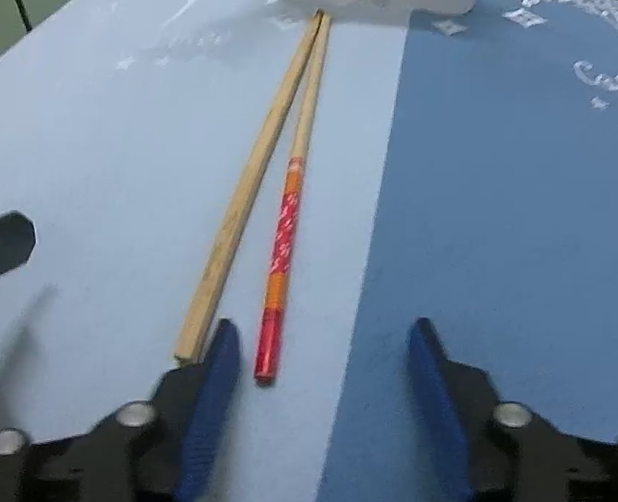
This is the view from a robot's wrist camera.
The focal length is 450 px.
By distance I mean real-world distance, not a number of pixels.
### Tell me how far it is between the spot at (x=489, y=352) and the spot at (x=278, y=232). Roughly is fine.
about 8 centimeters

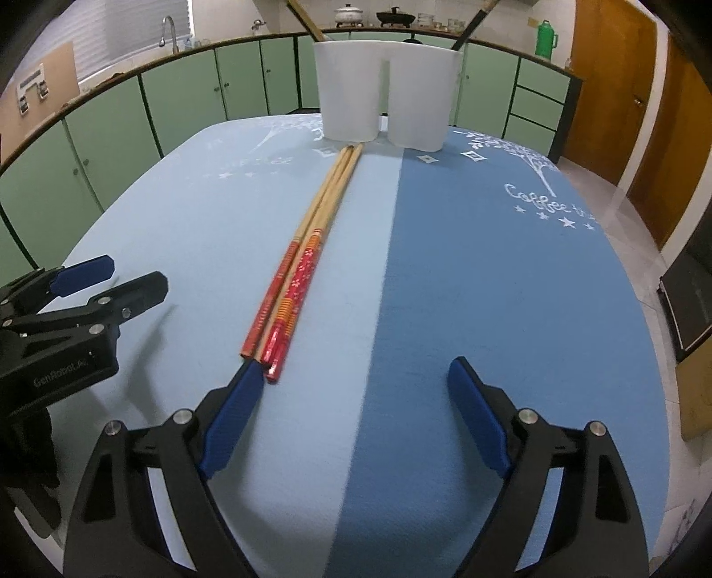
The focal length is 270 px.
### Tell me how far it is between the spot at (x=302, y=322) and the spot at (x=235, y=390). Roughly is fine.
about 6 centimeters

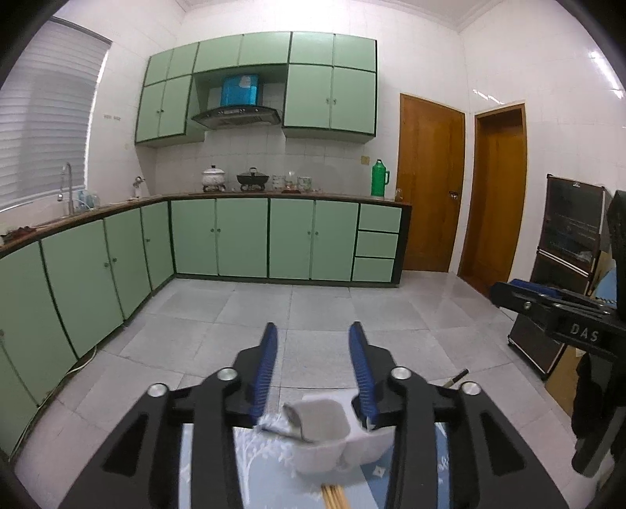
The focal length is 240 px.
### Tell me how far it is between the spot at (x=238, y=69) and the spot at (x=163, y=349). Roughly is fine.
about 232 centimeters

